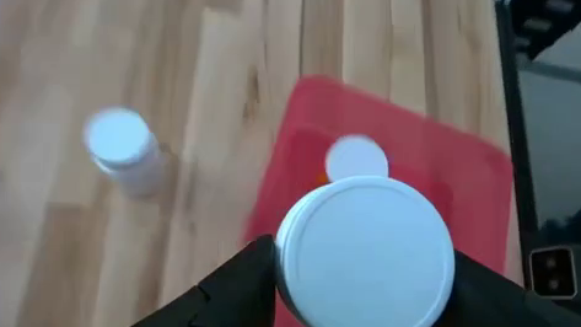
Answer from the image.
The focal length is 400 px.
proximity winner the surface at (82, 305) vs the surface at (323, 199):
surface at (323, 199)
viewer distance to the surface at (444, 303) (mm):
77
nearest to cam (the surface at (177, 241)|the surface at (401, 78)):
surface at (177, 241)
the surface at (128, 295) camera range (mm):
286
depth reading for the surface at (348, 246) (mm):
77
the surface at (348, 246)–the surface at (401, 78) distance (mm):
351
